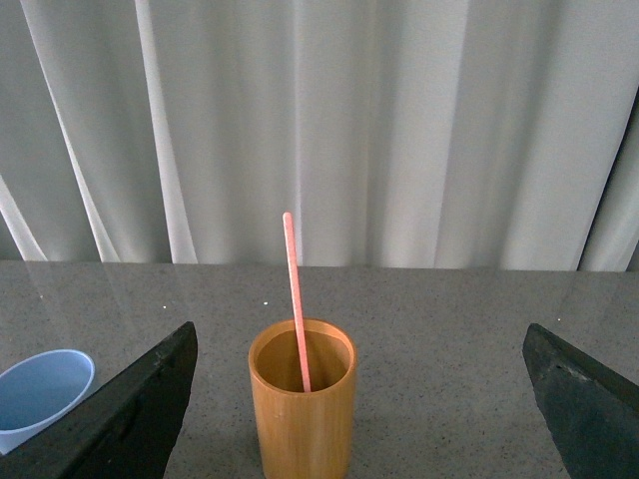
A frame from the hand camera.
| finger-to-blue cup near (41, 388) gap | 37 cm |
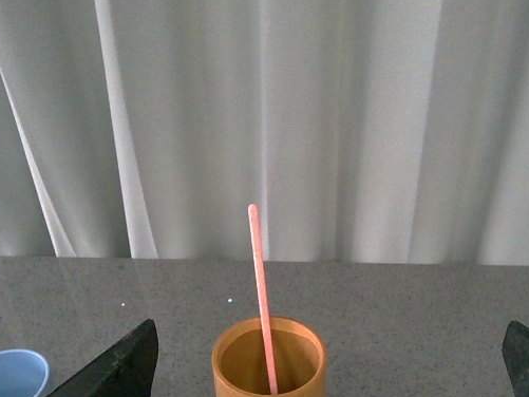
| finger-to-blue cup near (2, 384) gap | 36 cm |
